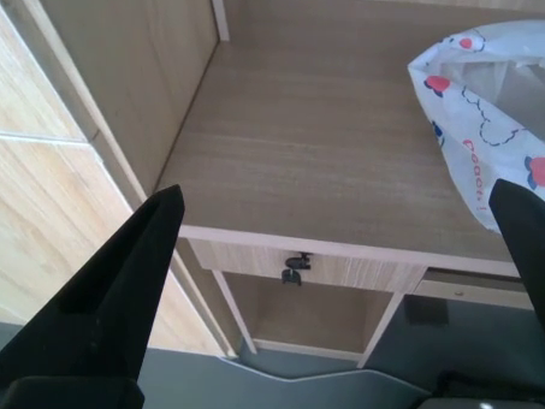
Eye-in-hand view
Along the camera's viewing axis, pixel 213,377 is 101.5 centimeters out.
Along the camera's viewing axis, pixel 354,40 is 60.9 centimeters out.
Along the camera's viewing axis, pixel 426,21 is 63.5 centimeters out.
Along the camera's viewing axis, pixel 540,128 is 47.9 centimeters out.
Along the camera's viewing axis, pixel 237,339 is 98.5 centimeters out.
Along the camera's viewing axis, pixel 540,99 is 50.0 centimeters out.
